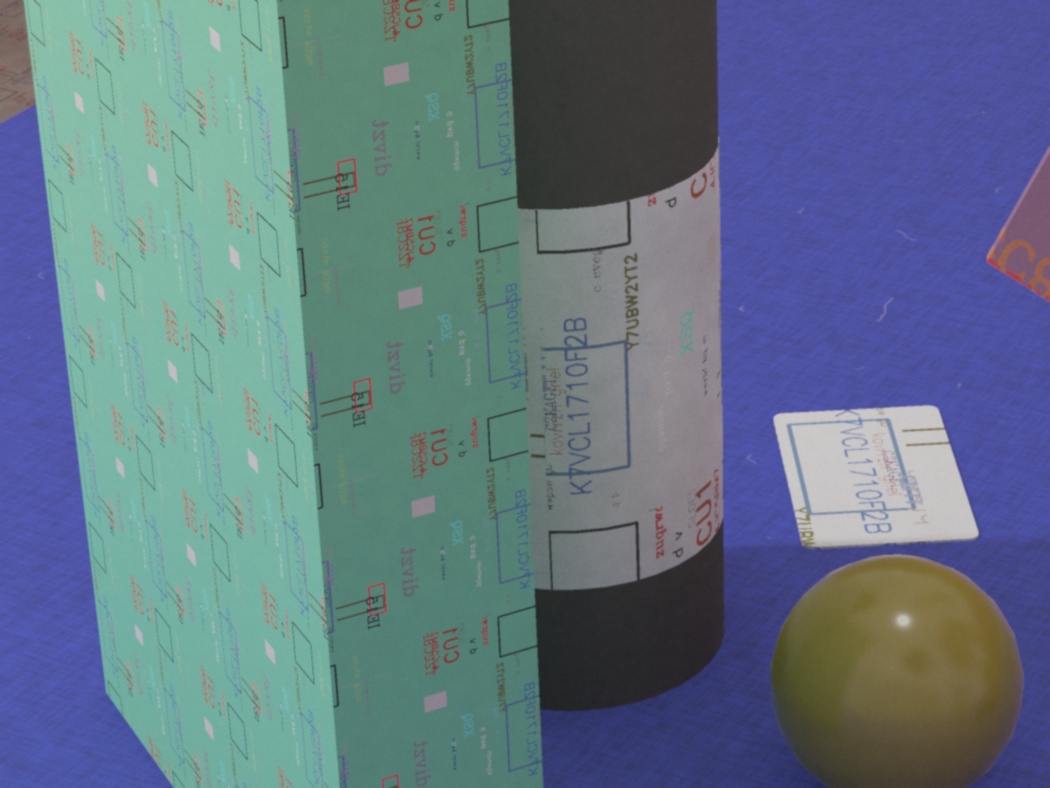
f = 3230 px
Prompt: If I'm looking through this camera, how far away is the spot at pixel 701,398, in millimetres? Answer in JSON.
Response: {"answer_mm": 886}

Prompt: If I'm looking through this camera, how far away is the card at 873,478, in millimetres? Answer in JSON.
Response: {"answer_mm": 1018}

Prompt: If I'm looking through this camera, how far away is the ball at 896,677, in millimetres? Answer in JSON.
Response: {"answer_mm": 823}

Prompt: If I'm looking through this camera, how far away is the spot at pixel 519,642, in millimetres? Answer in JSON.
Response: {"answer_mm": 751}

